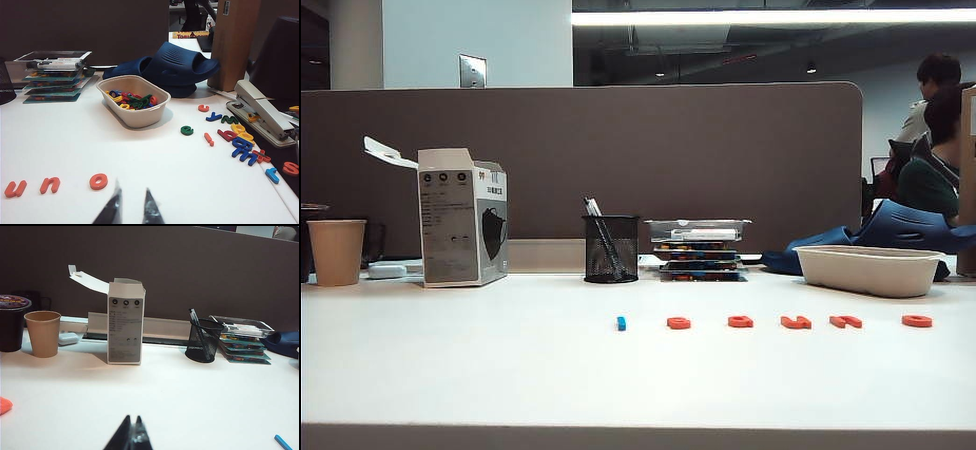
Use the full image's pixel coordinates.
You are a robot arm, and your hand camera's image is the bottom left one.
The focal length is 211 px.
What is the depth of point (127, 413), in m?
0.358
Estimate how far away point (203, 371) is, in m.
0.525
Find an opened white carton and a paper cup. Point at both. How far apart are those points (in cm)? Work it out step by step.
Opened white carton: at (125, 322), depth ≈ 46.4 cm
Paper cup: at (42, 333), depth ≈ 46.7 cm
Difference across the image ≈ 18.1 cm
Depth difference = 46.7 - 46.4 = 0.3 cm
Total distance = √(difference across the image² + depth difference²) = √(18.1² + 0.3²) = 18.1 cm
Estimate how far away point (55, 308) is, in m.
0.698
